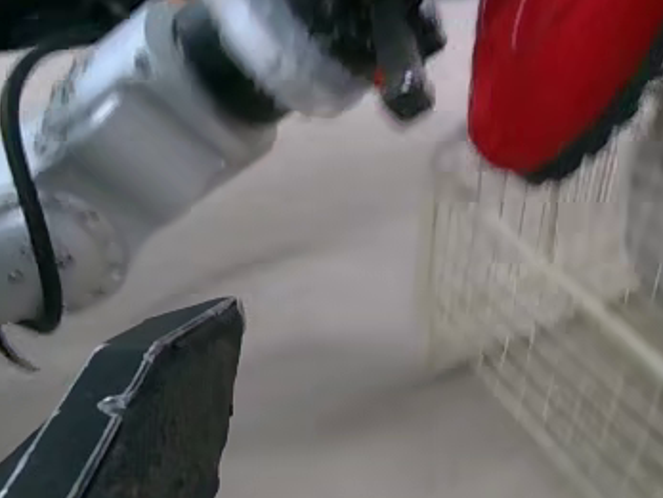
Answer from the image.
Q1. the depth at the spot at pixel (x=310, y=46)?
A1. 0.212 m

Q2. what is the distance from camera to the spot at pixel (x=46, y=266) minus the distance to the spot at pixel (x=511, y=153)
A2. 0.052 m

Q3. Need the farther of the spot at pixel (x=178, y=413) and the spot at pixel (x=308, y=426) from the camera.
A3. The spot at pixel (x=308, y=426)

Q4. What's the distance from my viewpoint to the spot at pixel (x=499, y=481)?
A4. 0.274 m

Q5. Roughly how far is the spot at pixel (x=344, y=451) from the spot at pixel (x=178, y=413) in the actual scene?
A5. 0.217 m

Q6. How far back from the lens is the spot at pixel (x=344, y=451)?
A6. 0.290 m

